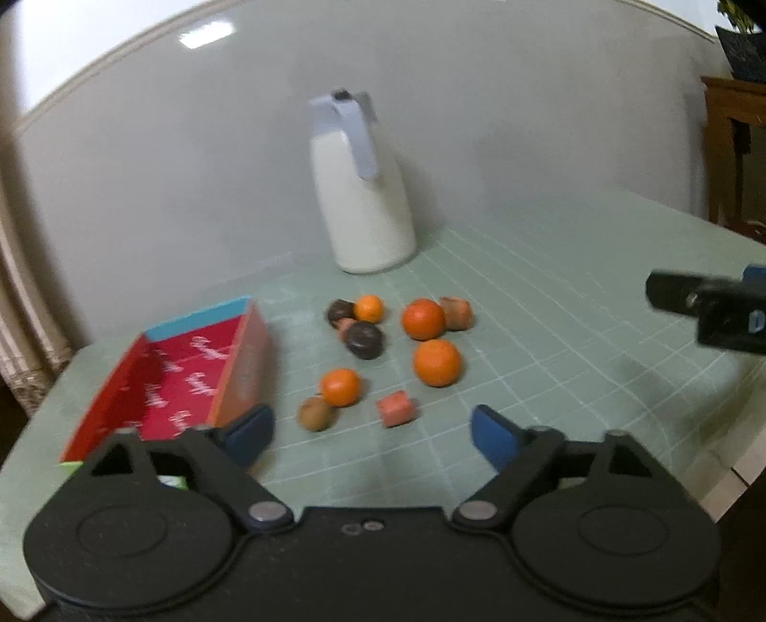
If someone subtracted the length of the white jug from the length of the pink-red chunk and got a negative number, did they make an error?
no

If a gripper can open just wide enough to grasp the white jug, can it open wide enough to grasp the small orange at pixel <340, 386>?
yes

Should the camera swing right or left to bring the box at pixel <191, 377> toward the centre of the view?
left

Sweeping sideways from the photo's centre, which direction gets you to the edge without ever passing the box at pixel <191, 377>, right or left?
right

